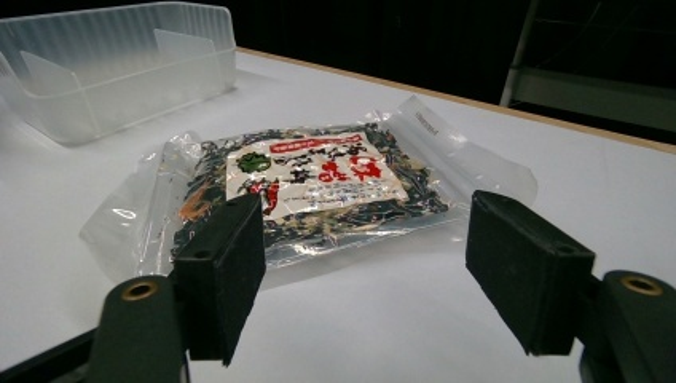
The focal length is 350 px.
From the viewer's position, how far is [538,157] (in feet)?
1.026

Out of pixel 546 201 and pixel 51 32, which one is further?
pixel 51 32

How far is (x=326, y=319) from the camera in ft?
0.581

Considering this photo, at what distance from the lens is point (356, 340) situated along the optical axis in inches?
6.61

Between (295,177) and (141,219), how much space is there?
11.0cm

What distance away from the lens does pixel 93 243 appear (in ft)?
0.722

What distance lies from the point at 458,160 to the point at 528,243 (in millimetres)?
220

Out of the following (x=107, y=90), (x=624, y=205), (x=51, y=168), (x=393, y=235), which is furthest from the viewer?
(x=107, y=90)

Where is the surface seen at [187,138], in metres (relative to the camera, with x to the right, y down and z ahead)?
(-0.139, -0.049, 0.320)

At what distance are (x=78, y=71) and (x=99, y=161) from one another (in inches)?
7.38

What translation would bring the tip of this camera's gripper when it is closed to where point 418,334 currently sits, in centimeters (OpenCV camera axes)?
(3.1, 6.4, 5.8)

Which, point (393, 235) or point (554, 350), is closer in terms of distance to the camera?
point (554, 350)

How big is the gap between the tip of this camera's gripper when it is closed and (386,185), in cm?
13.1

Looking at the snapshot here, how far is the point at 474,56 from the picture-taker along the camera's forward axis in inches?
77.48

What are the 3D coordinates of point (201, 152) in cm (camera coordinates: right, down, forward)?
(-11.4, -3.2, 29.0)

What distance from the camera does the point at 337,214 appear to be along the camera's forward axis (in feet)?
0.709

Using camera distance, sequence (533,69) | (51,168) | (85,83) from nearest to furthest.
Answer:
(51,168)
(85,83)
(533,69)

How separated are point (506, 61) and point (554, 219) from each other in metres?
1.996

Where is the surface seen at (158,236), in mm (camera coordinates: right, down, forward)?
(-117, 30, 226)

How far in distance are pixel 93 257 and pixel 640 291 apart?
25.3 centimetres

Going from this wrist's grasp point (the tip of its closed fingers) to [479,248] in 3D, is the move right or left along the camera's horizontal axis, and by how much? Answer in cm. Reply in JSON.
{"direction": "right", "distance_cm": 2.9}

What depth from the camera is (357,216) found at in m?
0.215

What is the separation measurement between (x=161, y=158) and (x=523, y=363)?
0.965ft

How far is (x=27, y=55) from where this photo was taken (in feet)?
1.168

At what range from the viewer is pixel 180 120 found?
1.224 feet

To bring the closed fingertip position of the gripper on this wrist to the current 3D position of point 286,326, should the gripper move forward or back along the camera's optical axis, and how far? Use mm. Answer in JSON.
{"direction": "forward", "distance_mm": 62}

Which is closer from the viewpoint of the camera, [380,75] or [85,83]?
[85,83]
